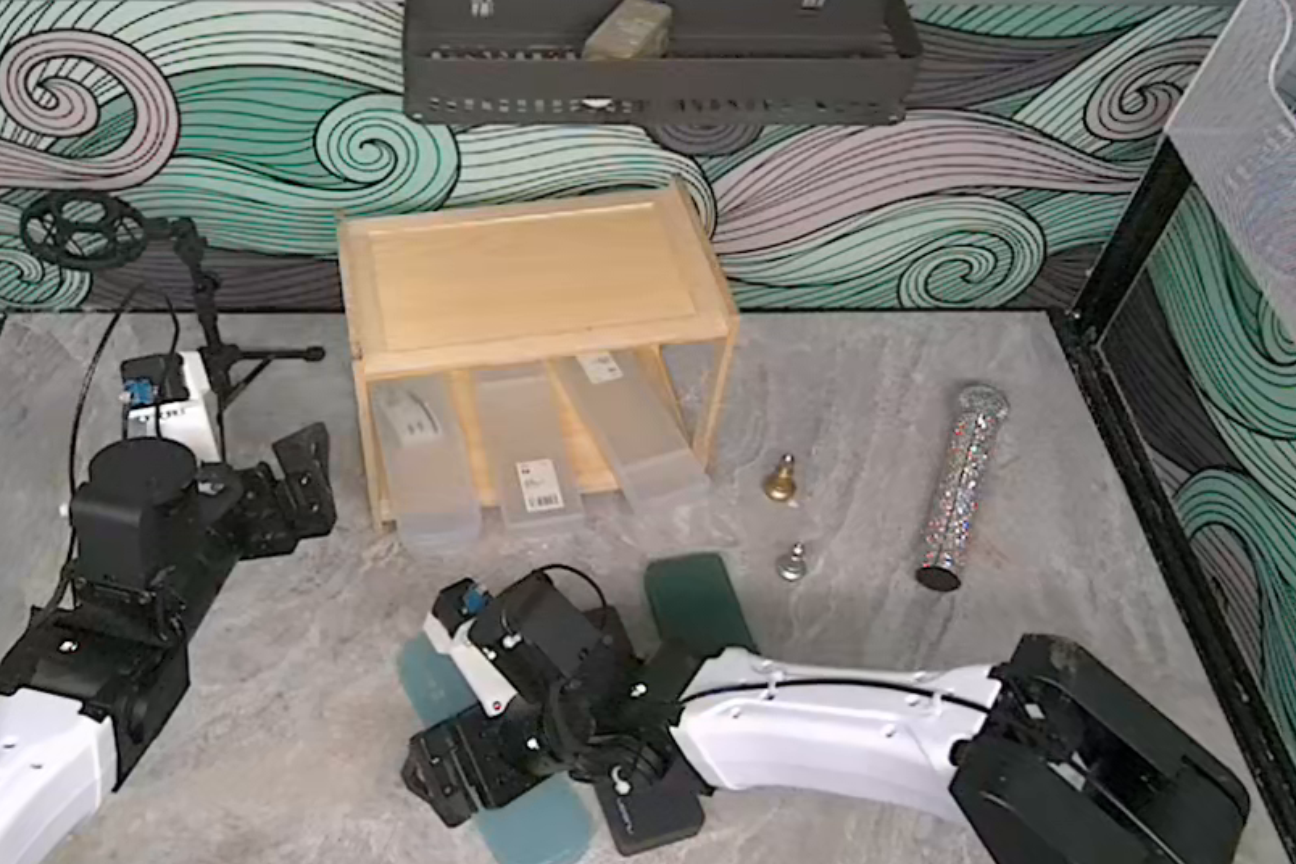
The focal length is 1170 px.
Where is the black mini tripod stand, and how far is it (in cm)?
(74, 228), 95.0 cm
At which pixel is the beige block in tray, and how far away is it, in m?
(634, 28), 0.928 m
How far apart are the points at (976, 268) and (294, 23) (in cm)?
74.8
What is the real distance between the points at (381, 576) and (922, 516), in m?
0.493
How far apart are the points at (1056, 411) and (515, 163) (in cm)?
58.7
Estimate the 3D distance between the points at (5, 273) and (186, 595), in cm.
71.8
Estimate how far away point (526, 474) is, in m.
1.041
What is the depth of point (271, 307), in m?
1.266
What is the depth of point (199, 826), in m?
0.888
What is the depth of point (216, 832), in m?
0.885
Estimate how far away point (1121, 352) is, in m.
1.238
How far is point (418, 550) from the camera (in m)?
1.050
